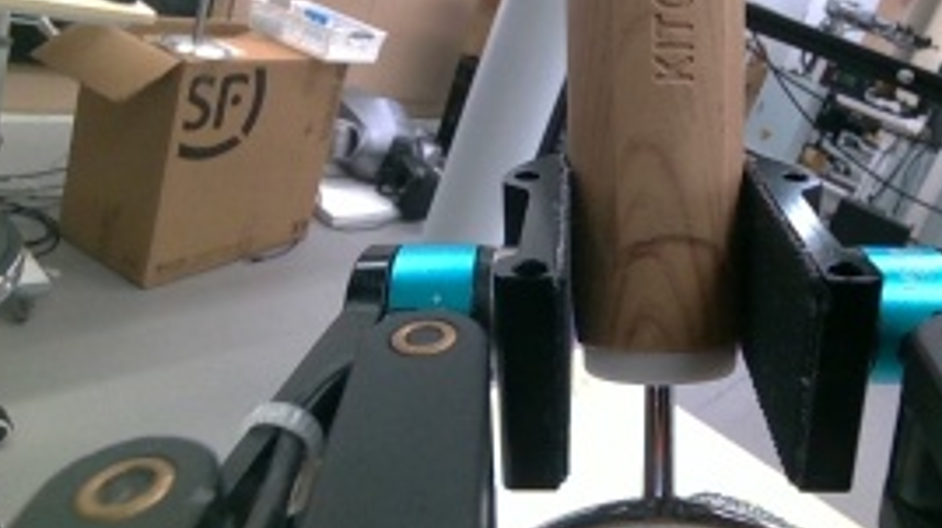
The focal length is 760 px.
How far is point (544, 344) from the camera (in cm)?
8.0
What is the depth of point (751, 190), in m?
0.098
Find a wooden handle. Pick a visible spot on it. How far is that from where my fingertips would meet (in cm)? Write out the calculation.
Where the fingertips would meet: at (646, 239), depth ≈ 11.4 cm
Wooden handle: at (656, 5), depth ≈ 9.7 cm
Forward = object depth - fingertip depth = 9.7 - 11.4 = -1.7 cm
Right of the fingertips ≈ 0.0 cm
Down from the fingertips ≈ -3.1 cm
Straight-line distance = sqrt(forward^2 + right^2 + down^2) = sqrt((-1.7)^2 + 0.0^2 + (-3.1)^2) = 3.5 cm
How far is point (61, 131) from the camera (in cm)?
218.4
